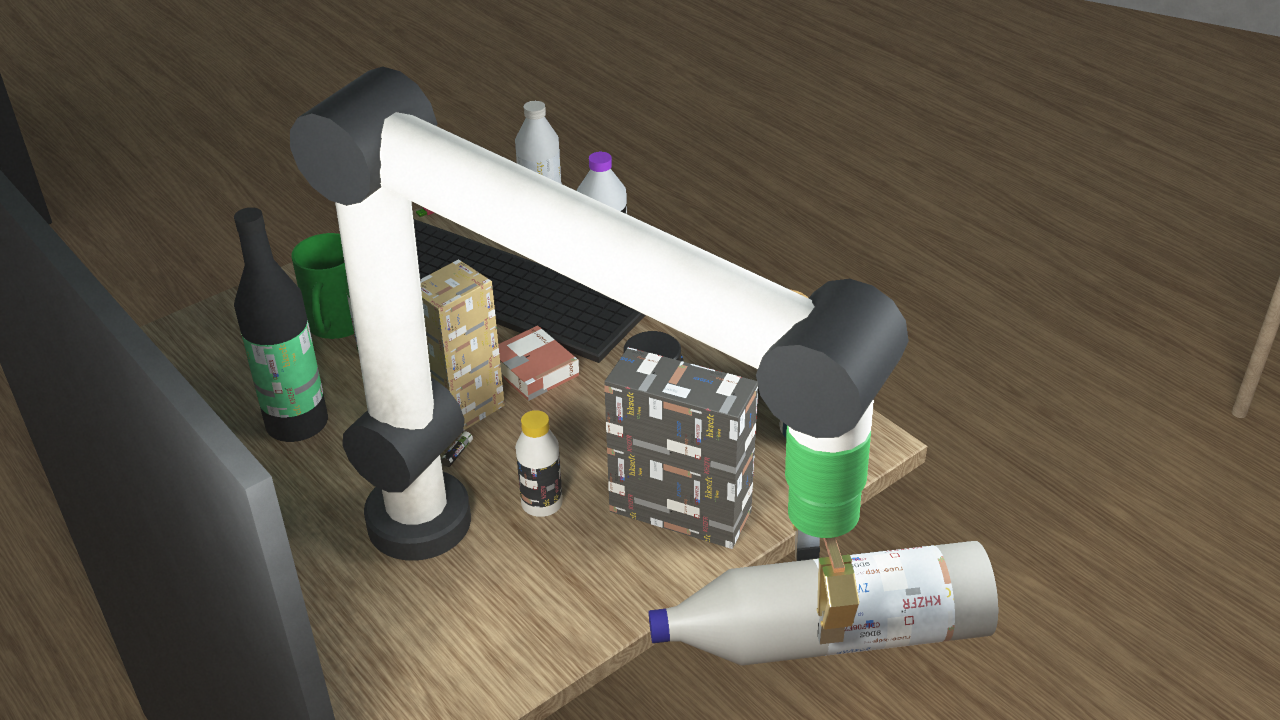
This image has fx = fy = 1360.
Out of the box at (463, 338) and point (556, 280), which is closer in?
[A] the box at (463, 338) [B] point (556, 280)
A
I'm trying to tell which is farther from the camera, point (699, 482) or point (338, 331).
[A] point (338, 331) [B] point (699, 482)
A
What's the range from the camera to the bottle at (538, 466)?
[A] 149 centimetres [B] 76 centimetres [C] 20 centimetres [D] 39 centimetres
A
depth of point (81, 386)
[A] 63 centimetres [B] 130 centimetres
B
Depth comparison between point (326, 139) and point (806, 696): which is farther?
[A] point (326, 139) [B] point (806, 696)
B
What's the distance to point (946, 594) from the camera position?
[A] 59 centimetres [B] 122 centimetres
B
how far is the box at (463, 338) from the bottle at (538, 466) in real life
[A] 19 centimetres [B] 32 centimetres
A
